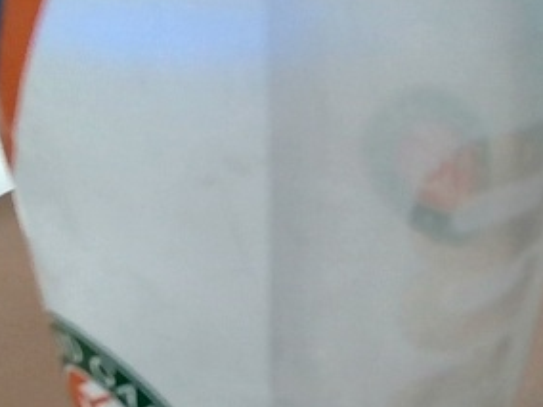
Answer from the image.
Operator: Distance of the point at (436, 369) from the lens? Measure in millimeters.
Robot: Roughly 69 mm
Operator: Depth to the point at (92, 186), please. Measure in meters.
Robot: Roughly 0.066 m
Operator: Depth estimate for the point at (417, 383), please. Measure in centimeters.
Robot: Roughly 7.0 cm
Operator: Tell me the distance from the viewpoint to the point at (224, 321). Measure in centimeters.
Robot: Roughly 6.7 cm
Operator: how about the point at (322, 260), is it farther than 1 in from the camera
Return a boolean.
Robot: True
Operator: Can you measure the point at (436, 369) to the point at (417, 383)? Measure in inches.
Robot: Roughly 0.1 in
